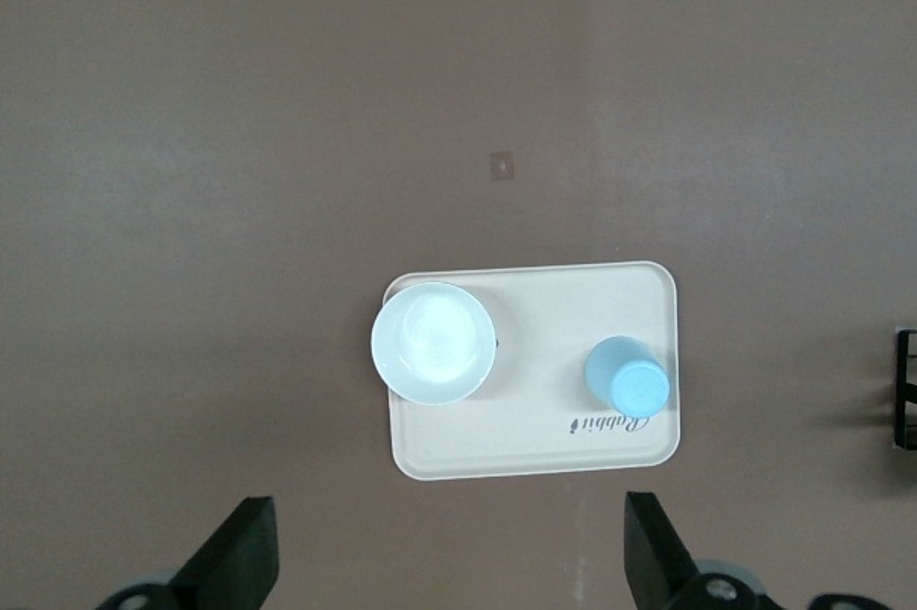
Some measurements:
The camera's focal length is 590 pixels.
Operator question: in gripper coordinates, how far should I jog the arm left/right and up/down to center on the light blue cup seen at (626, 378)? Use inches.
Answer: You'd move 5.3 inches to the right and 2.3 inches down.
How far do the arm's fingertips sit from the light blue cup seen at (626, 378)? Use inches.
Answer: Something like 15.8 inches.
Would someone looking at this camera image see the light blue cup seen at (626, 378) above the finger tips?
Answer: Yes.
